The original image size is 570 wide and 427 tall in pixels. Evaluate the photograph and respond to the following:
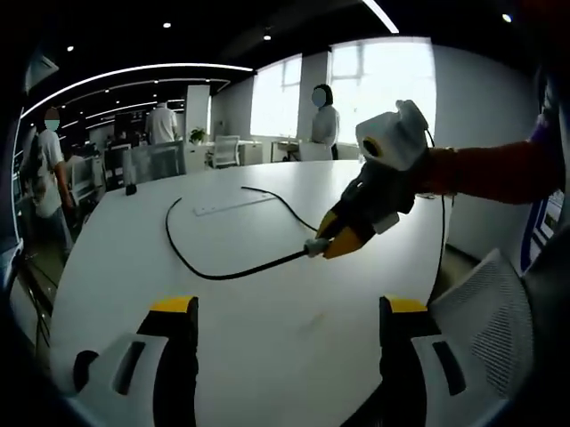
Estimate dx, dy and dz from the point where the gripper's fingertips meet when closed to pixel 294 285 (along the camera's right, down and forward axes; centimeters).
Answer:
(0.7, 6.1, 19.0)

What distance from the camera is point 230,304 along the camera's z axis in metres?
0.255

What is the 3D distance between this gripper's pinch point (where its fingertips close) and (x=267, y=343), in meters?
0.141

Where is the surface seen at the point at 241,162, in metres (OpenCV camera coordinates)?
(-0.960, -1.094, 3.728)

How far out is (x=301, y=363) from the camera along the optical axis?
0.177 m

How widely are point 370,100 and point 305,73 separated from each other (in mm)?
1723

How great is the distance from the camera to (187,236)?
414 mm

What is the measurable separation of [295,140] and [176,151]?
114.88 inches

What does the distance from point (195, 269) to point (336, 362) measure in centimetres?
28.6

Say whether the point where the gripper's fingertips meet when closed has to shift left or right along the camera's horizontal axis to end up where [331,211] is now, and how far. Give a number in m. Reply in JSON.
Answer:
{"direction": "right", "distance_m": 0.053}

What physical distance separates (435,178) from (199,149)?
3.603 metres

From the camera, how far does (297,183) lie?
2.913ft

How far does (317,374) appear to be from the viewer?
0.527ft

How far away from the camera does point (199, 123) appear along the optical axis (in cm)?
520.9

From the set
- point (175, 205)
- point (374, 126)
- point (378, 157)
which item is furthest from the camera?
point (175, 205)

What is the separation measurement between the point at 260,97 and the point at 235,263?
5310 millimetres

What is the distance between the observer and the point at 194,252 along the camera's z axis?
36.2cm

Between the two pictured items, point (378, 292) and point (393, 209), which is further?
point (378, 292)

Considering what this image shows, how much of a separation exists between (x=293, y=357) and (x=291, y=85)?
446.1cm

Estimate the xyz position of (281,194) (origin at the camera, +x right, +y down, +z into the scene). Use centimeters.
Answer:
(-2.4, -8.0, 72.7)

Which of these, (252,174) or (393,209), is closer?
(393,209)

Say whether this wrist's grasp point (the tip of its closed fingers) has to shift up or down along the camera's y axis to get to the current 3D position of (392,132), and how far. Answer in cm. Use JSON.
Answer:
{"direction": "up", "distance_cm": 13.8}

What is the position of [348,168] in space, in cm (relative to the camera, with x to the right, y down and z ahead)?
(49.3, -37.7, 144.5)

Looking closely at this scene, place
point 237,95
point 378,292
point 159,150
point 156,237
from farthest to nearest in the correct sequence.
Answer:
point 237,95
point 159,150
point 156,237
point 378,292

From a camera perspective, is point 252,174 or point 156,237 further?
point 252,174

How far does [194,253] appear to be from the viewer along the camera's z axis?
0.360m

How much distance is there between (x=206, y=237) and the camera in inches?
16.43
